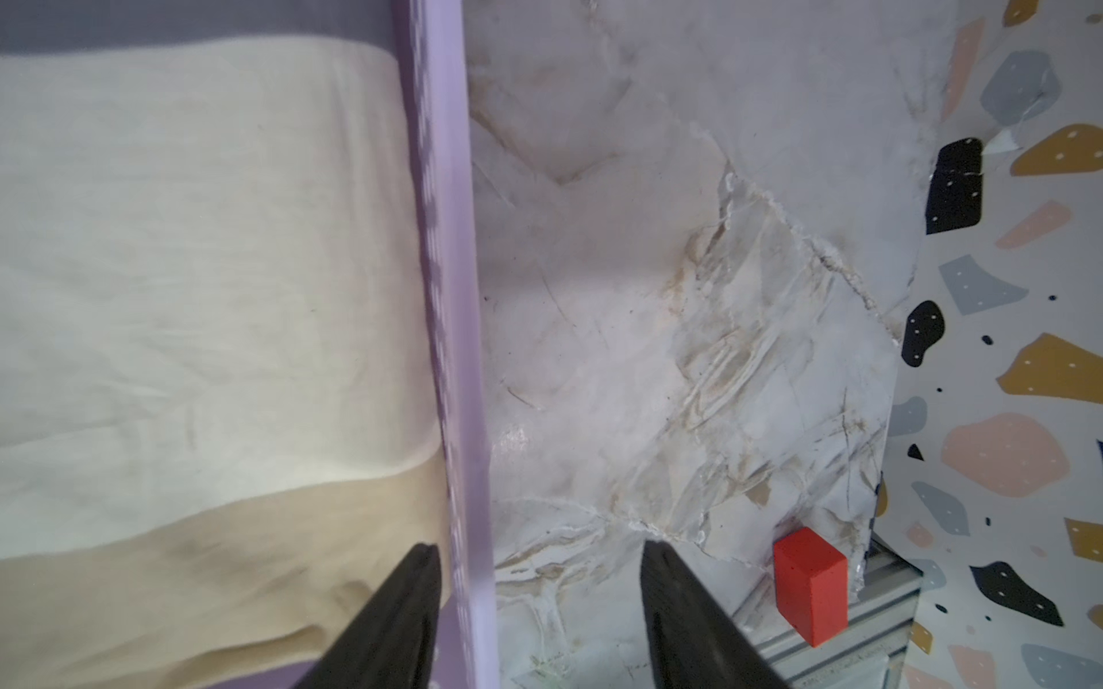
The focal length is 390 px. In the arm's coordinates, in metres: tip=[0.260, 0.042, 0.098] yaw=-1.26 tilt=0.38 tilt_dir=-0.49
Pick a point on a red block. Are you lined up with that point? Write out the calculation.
Red block: at (811, 581)
Spot straight below the gripper: (494, 421)
Error right in the picture ≈ 0.187 m
Error up in the picture ≈ -0.110 m
Picture right, in the arm's axes = (cos(yaw), sin(yaw)) = (cos(-1.26), sin(-1.26)) = (0.306, -0.952)
Picture up, in the arm's axes = (-sin(yaw), cos(yaw)) = (0.952, 0.306)
Move = error right × picture right + error up × picture up = 0.187 × (0.306, -0.952) + (-0.110) × (0.952, 0.306) = (-0.047, -0.212) m
Goal = tip + move = (0.260, 0.042) + (-0.047, -0.212) = (0.213, -0.170) m
Distance to move = √((-0.047)² + (-0.212)²) = 0.217 m
Lined up (within 0.02 m)? 0.217 ≥ 0.02, so no
